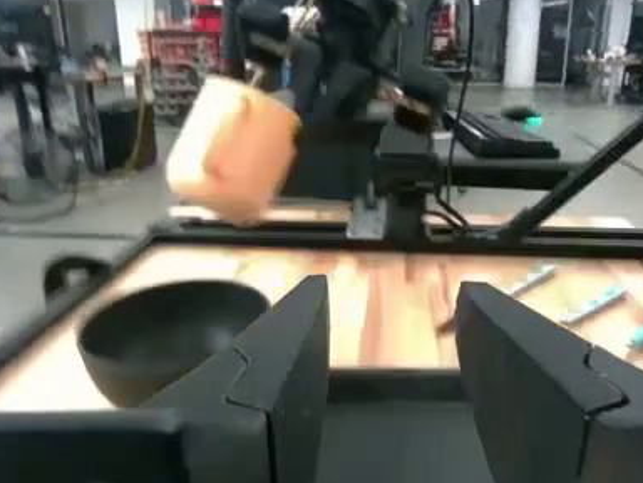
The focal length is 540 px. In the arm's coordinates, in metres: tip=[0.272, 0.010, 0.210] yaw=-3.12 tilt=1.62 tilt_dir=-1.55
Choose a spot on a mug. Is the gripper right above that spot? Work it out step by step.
Mug: at (233, 146)
Spot straight below the gripper: below the picture
Gap right in the picture ≈ -0.093 m
Gap up in the picture ≈ 0.292 m
Picture right, in the arm's axes = (cos(yaw), sin(yaw)) = (cos(-3.12), sin(-3.12)) = (-1.000, -0.022)
Picture up, in the arm's axes = (-sin(yaw), cos(yaw)) = (0.022, -1.000)
Move = gap right * picture right + gap up * picture up = -0.093 * (-1.000, -0.022) + 0.292 * (0.022, -1.000) = (0.099, -0.290) m
Target = tip + move = (0.272, 0.010) + (0.099, -0.290) = (0.371, -0.280) m
Distance to move = sqrt(0.099^2 + (-0.290)^2) = 0.306 m
Lined up (within 0.02 m)? 0.306 >= 0.02, so no
